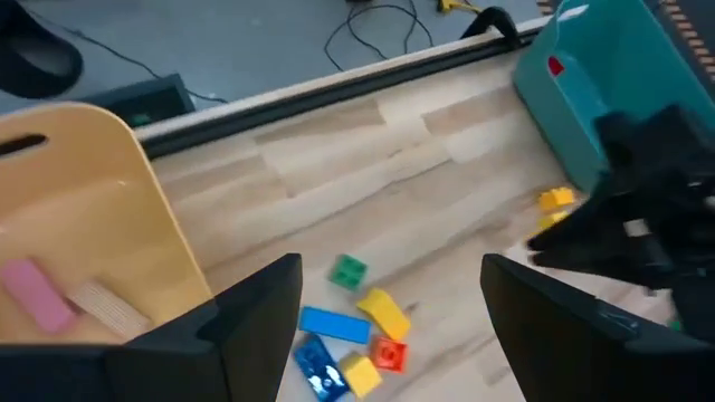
Input: If this photo were printed on thin paper and viewed through the back against a light, would the pink bar appear to the right or left of the yellow block @ x=378, y=305?
Output: right
Input: Shifting the yellow block @ x=378, y=305 which way, left or right in the camera view, would widen the horizontal gap between it and the pink bar?
Output: right
